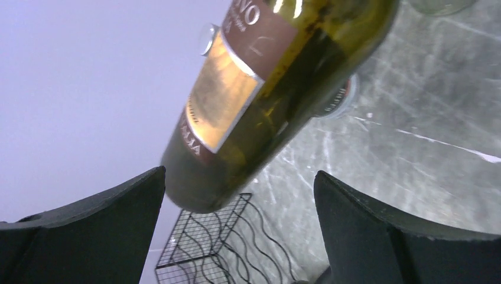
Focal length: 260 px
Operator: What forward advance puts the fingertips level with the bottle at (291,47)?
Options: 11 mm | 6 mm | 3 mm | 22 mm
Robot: 22 mm
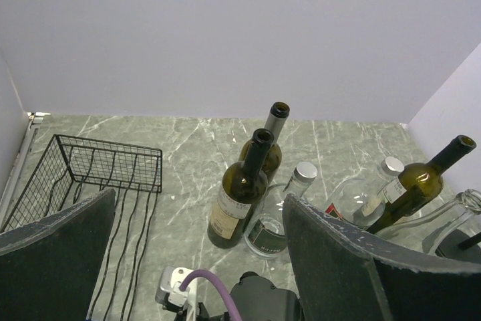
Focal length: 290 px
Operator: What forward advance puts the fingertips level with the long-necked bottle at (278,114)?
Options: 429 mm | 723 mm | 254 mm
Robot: 254 mm
